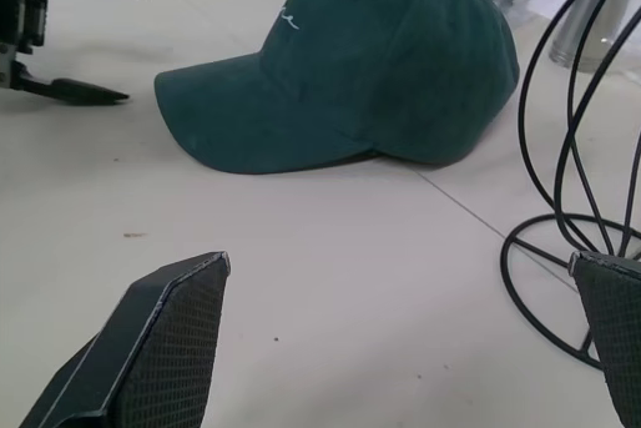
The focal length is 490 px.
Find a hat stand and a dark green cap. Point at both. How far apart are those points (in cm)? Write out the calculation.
Hat stand: at (570, 223), depth ≈ 30.5 cm
Dark green cap: at (387, 58), depth ≈ 31.4 cm
Offset in the image plane ≈ 15.6 cm
Depth offset = 31.4 - 30.5 = 0.9 cm
Total distance = sqrt(offset in the image plane^2 + depth offset^2) = sqrt(15.6^2 + 0.9^2) = 15.6 cm
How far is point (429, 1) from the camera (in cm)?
31.1
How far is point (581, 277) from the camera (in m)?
0.099
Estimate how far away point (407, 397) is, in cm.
20.7
